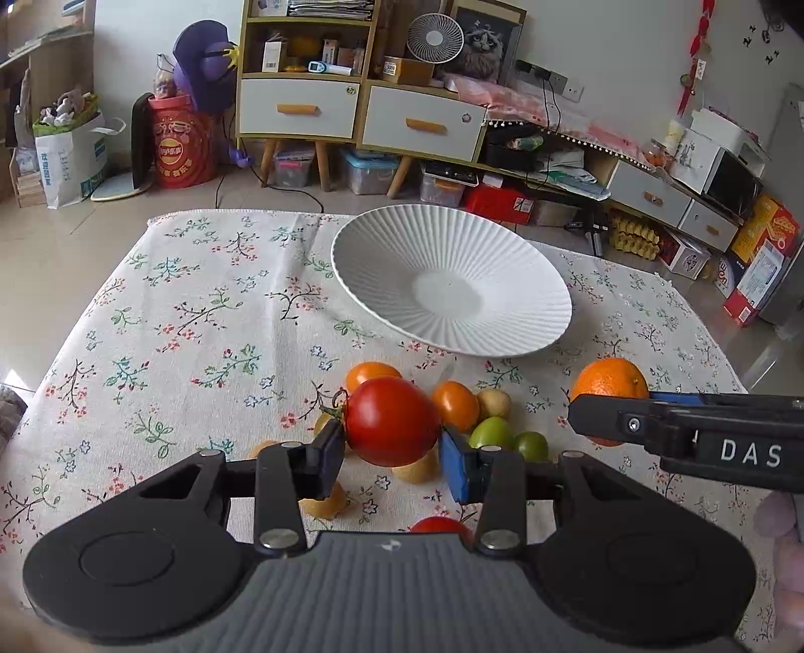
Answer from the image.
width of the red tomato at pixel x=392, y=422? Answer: Probably around 3.7 cm.
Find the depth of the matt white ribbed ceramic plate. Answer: Roughly 34.7 cm.
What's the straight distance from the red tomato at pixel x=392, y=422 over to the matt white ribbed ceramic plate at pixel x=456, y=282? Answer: ~23.7 cm
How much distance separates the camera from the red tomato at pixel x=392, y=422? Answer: 13.5 cm from the camera.
